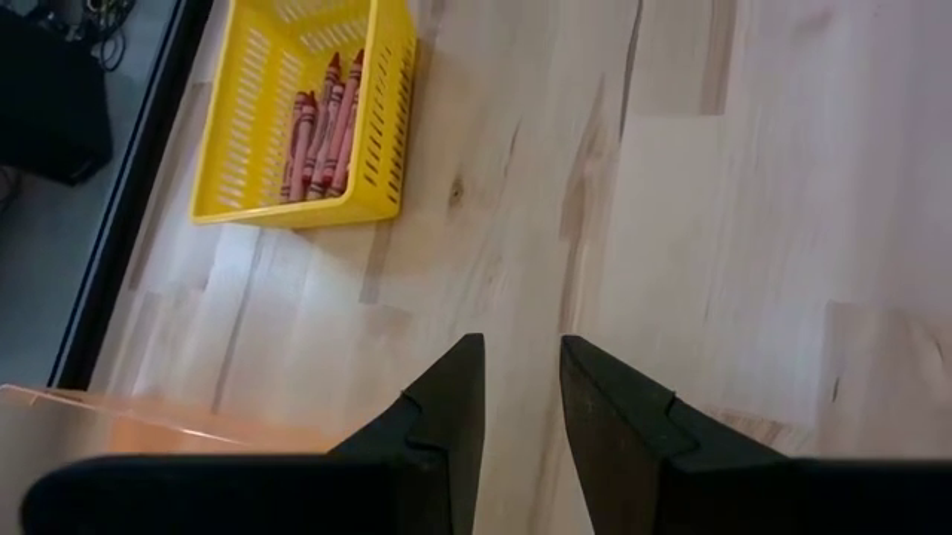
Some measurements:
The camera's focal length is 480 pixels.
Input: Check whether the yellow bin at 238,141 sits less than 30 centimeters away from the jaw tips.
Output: Yes.
